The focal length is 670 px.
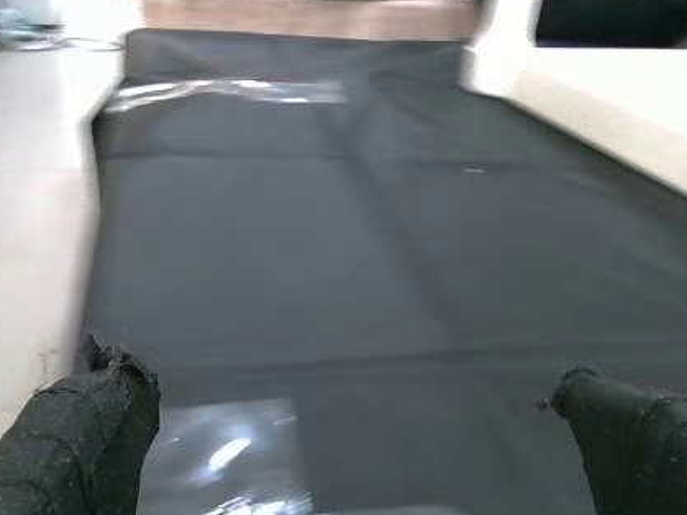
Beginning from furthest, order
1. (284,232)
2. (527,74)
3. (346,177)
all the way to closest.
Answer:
(527,74), (346,177), (284,232)

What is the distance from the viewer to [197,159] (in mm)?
423

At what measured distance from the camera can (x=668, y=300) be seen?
332 millimetres

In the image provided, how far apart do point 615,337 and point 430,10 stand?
0.899m

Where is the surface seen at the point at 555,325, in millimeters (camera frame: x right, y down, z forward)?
(95, 31, 301)

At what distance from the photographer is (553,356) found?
281 mm

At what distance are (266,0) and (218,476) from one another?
0.966 metres

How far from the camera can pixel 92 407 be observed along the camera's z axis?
0.079 meters

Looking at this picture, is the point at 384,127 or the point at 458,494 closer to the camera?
the point at 458,494

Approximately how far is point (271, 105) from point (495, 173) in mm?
188

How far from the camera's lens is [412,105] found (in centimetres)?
57.3

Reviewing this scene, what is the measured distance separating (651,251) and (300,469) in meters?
0.258

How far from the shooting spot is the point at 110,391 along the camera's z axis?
3.34 inches

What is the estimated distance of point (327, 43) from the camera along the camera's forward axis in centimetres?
74.9

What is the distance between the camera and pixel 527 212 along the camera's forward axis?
407mm

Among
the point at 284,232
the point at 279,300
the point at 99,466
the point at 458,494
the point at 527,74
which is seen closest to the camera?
the point at 99,466

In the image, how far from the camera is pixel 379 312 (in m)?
0.296

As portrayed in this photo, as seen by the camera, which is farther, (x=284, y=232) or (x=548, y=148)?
(x=548, y=148)

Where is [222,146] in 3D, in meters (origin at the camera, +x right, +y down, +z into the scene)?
(-0.080, -0.073, 0.446)

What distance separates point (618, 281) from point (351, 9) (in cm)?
85.6

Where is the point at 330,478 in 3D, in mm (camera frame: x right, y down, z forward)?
(-4, 71, 210)

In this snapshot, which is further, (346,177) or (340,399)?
(346,177)

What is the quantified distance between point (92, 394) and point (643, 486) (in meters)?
0.069
